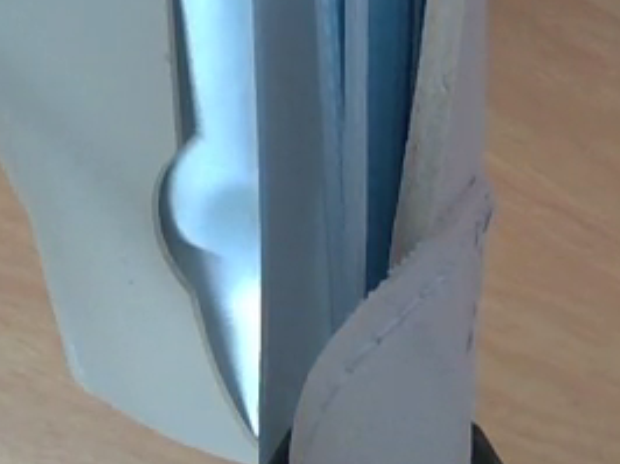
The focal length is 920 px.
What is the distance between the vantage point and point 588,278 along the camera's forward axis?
1.196 ft

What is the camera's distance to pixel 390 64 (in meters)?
0.084

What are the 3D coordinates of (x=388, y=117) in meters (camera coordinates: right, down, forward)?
(0.007, -0.011, 0.084)

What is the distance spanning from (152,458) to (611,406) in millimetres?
181

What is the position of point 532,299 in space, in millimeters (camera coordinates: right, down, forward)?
(89, 27, 362)

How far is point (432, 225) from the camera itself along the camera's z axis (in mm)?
75

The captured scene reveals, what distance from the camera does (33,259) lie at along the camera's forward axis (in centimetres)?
33.8

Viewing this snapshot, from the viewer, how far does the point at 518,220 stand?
35.9 centimetres

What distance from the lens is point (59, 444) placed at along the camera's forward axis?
34.5 cm

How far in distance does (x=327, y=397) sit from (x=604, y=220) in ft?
1.033

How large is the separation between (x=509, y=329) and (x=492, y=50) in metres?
0.110

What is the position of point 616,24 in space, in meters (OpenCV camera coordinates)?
(0.124, -0.084, 0.357)

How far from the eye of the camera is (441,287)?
0.233ft

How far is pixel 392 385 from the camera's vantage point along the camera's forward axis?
7.0 cm

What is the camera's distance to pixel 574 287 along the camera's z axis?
0.364 meters

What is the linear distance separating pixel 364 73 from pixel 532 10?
29.1cm
